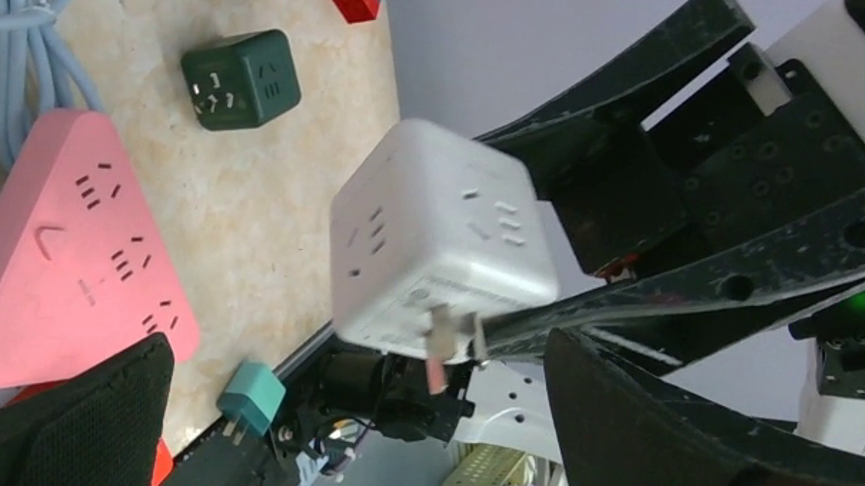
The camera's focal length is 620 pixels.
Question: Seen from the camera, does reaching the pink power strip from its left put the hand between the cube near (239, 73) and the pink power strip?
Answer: No

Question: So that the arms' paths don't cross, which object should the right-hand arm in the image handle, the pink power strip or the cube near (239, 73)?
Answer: The cube

